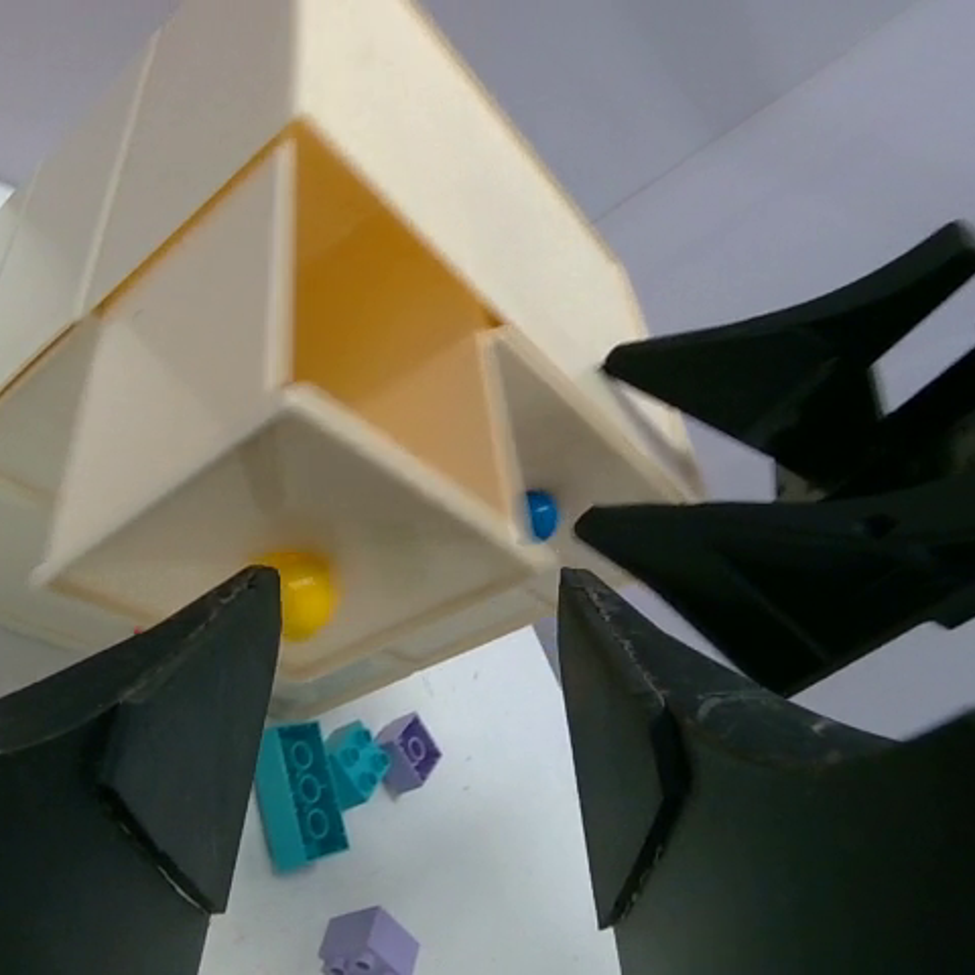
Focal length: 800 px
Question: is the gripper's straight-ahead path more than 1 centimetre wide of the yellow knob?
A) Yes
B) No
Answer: A

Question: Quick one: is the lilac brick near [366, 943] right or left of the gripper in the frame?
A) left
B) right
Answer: A

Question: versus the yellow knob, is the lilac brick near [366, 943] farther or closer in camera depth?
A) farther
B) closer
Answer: A

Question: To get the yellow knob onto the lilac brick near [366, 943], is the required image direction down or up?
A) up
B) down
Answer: B

